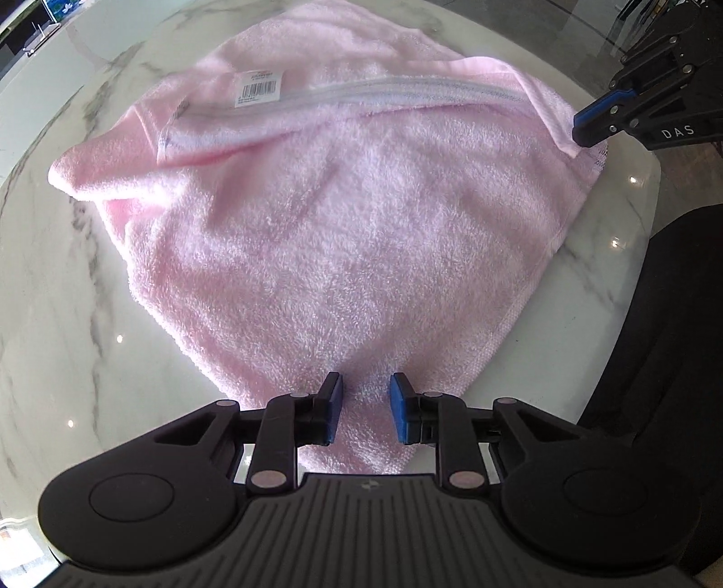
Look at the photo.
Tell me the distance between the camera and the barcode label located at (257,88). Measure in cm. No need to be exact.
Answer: 17cm.
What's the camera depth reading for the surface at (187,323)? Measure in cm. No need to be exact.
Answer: 16cm.
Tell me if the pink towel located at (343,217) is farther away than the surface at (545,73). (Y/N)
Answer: N.
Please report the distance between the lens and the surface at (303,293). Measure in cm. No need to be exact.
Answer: 17cm.
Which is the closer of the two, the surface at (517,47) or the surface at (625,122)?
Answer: The surface at (625,122).
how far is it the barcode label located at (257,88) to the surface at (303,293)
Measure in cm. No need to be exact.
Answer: 14cm.
